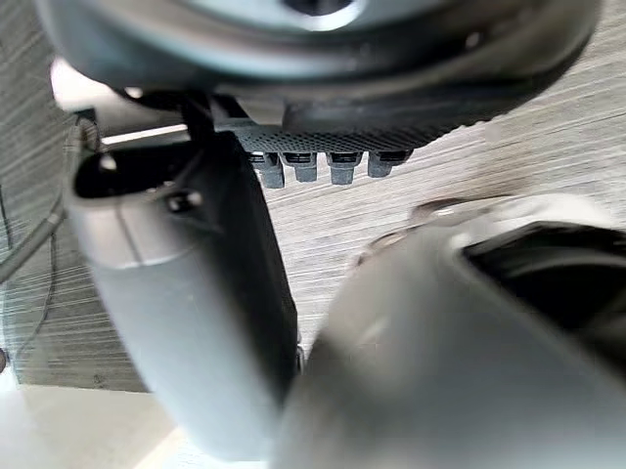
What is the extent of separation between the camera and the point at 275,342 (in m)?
0.067

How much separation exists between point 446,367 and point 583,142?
55.8 centimetres

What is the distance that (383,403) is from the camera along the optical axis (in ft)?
0.245

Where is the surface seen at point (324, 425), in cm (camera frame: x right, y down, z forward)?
(0.1, 4.4, 6.8)

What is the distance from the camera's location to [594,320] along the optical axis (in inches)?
3.60

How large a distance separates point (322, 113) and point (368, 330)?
71 mm

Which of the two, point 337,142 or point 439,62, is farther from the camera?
point 337,142

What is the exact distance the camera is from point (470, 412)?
0.232 feet

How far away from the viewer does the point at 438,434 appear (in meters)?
0.069

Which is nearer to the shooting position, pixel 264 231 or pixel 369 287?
pixel 264 231

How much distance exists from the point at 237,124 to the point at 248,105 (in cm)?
1.1

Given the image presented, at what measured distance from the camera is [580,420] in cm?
5.0

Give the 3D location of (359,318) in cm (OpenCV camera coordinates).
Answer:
(1.4, 2.8, 10.1)

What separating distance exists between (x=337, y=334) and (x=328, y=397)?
22 mm

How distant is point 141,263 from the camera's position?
48 millimetres

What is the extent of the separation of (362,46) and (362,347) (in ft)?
0.260

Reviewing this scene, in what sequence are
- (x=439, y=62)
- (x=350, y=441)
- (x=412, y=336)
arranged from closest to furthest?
1. (x=439, y=62)
2. (x=350, y=441)
3. (x=412, y=336)

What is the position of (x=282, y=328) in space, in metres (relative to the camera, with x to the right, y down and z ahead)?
(-0.009, 0.022, 0.070)

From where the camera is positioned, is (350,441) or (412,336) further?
(412,336)

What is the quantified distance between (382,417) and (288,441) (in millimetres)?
23

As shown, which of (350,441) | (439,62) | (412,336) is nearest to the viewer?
(439,62)

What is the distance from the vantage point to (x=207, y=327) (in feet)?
0.184

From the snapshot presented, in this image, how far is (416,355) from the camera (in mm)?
90
